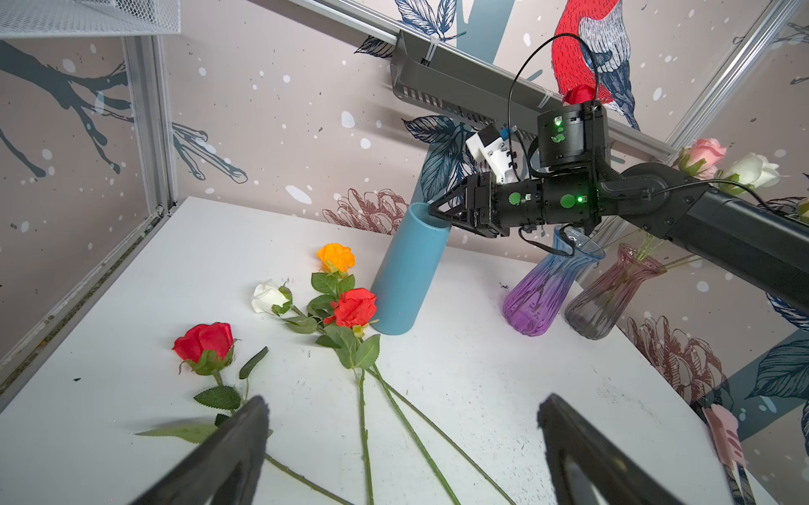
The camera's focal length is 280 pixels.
<question>Fill the blank with left or right so the sentence is incorrect for the camera view: 'The gripper is not to the ___ of the red rose @ 355,309.'</question>
<answer>Right.</answer>
<question>Would an arrow drawn from the gripper pointing away from the red rose @ 355,309 aim to the right or left?</question>
<answer>Right.</answer>
<question>If the robot turns its camera a little to the right, does the white rose @ 268,297 move toward the middle of the view?</question>
<answer>No.</answer>
